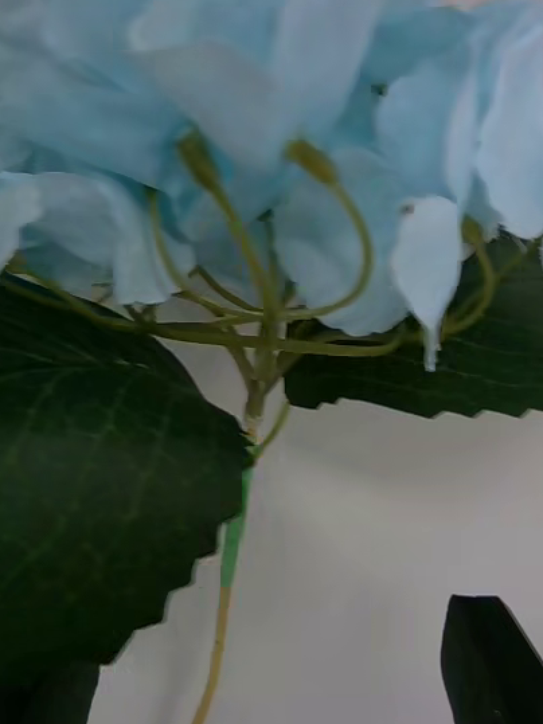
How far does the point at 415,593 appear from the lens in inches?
7.51

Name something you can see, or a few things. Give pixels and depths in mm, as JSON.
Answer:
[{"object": "stem", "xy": [226, 591], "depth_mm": 177}, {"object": "big leaves", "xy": [70, 486], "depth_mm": 74}]

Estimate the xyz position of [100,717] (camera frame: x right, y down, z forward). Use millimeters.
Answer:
(-58, 121, 178)

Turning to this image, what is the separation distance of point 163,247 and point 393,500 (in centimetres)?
13.2

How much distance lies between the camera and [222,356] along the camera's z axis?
0.162m

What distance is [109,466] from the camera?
76mm

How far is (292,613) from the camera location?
18.3 cm

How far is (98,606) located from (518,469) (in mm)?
159

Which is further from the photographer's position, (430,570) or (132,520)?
(430,570)

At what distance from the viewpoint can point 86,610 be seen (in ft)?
0.247

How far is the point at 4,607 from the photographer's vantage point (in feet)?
0.237

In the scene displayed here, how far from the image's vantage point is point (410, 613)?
19.2cm

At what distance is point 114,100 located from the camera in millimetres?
71

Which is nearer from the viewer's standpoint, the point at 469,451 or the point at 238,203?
the point at 238,203

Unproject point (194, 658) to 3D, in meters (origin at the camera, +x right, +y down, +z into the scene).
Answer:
(-0.026, 0.101, 0.180)

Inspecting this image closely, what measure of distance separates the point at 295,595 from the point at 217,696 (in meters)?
0.045
